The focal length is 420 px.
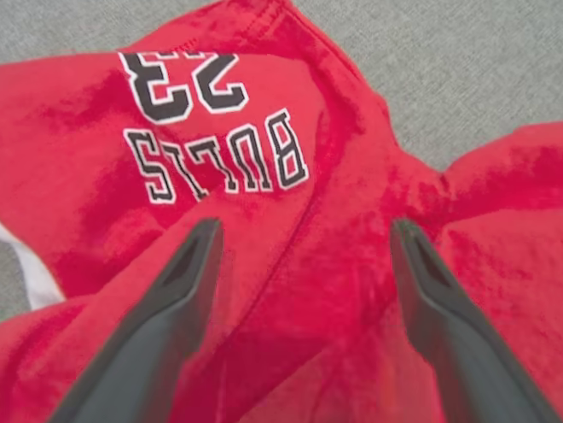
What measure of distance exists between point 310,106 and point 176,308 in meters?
0.088

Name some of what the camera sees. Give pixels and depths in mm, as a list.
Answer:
- rumpled garment (558, 240): 129 mm

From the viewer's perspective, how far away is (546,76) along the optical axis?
193 millimetres

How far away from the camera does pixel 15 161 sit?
11.7cm

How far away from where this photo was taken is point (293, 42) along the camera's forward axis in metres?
0.160

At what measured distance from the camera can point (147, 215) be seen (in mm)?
127

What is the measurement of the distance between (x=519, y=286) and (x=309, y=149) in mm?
79

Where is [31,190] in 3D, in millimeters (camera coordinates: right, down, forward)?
(-70, -6, 117)

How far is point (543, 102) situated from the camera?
188mm

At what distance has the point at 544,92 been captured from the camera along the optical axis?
0.190m

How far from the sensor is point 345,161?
14.4cm

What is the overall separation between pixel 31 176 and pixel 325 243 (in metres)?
0.089

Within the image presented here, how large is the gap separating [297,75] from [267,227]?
57 mm

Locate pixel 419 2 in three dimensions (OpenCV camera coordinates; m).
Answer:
(0.066, -0.101, 0.195)

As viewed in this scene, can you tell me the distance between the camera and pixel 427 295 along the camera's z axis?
80 mm

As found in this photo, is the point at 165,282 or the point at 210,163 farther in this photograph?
the point at 210,163

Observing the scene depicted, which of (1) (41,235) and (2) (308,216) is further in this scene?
(2) (308,216)

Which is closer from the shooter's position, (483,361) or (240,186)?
(483,361)
